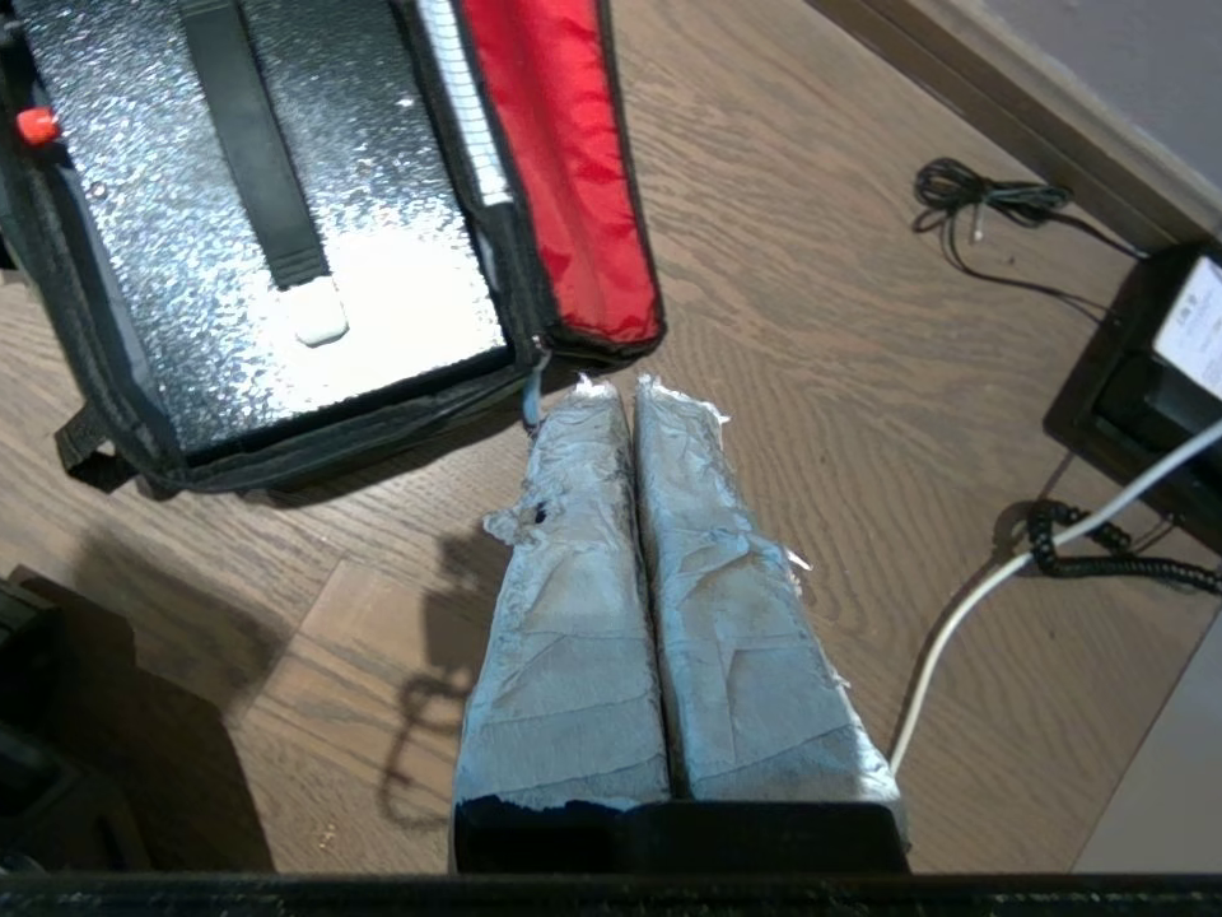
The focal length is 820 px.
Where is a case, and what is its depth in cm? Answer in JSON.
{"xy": [159, 269], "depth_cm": 38.3}
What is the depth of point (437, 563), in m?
0.57
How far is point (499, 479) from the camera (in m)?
0.57
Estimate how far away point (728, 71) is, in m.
0.60
